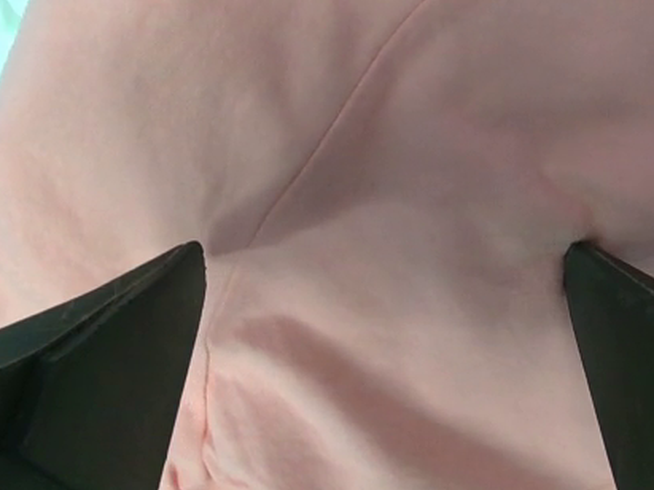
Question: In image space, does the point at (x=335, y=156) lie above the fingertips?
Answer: Yes.

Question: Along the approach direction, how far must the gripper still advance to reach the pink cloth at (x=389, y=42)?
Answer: About 2.3cm along the axis.

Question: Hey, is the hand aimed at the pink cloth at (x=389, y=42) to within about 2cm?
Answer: No.

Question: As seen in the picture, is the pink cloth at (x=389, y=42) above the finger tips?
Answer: Yes.

